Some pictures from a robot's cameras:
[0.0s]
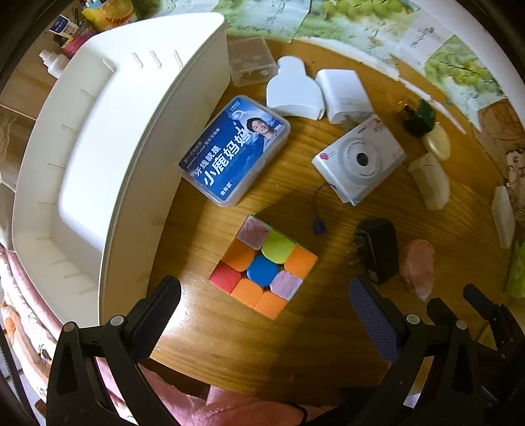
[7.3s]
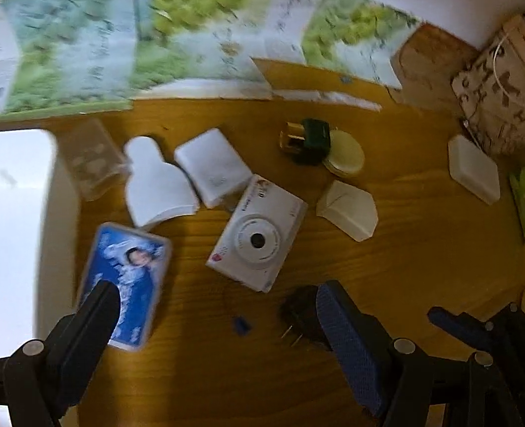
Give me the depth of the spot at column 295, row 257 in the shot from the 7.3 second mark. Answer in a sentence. The spot at column 295, row 257 in the shot from the 7.3 second mark sits about 10.7 inches away.
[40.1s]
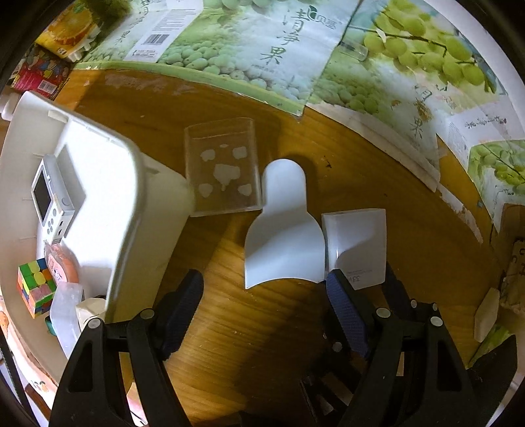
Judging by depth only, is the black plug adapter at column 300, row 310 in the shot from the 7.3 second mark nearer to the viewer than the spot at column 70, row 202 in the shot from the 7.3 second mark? No
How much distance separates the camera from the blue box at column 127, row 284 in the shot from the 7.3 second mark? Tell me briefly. About 7.7 inches from the camera.
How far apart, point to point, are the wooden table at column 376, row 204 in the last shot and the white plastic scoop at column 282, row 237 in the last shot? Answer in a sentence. That's roughly 3.4 inches.
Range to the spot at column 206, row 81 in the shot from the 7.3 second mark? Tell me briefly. Depth: 11.9 inches.
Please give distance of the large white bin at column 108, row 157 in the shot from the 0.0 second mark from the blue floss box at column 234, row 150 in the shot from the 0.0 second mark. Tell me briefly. 6.7 inches
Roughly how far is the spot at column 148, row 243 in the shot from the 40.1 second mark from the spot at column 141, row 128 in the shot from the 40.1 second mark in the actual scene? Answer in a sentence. The distance is about 4.7 inches.
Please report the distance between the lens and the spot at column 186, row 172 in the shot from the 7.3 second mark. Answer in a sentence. It's 9.8 inches away.
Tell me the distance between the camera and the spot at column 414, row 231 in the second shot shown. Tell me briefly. Close to 12.7 inches.
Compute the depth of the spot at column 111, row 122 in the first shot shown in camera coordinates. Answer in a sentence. The depth is 7.2 inches.
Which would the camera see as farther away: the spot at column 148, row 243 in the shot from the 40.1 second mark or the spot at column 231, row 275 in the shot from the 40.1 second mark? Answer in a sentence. The spot at column 231, row 275 in the shot from the 40.1 second mark sits farther back.
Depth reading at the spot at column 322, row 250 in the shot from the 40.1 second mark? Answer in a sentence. The depth is 5.0 inches.
